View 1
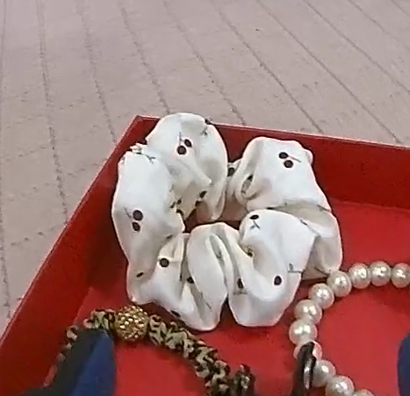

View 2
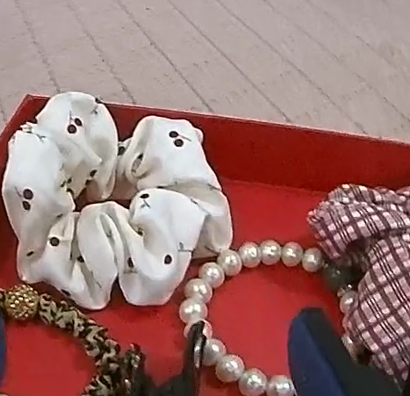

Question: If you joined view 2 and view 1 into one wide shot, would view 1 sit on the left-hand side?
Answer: yes

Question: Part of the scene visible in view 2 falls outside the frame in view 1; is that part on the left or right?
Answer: right

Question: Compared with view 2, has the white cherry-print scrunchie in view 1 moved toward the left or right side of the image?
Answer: right

